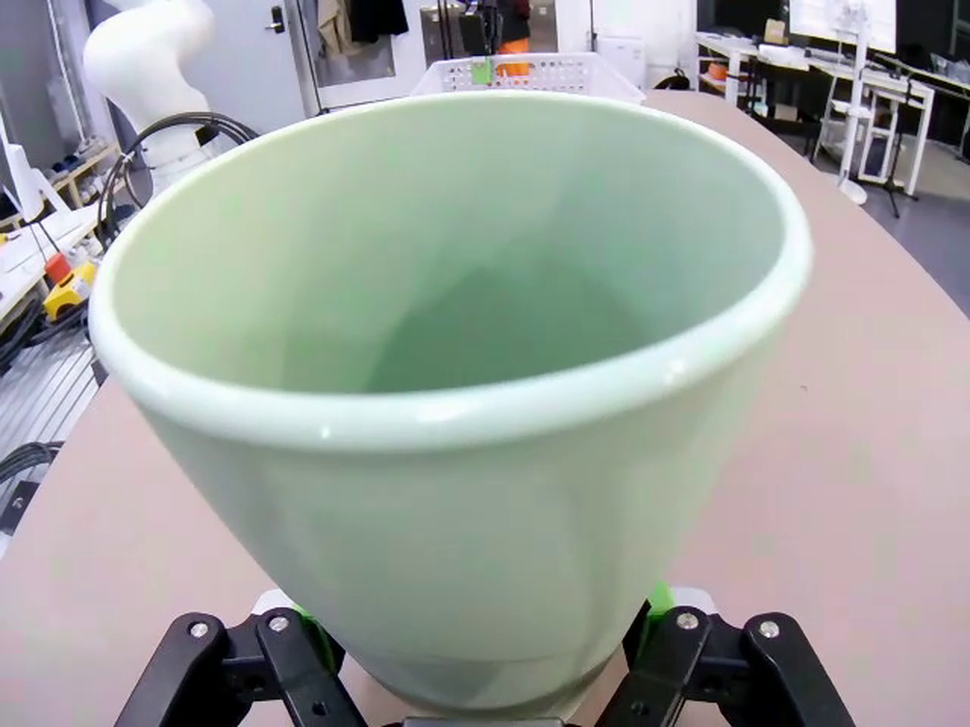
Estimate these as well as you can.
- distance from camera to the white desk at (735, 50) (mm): 2183
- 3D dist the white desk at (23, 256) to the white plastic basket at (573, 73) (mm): 1023
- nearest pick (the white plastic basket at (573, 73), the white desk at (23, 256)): white plastic basket
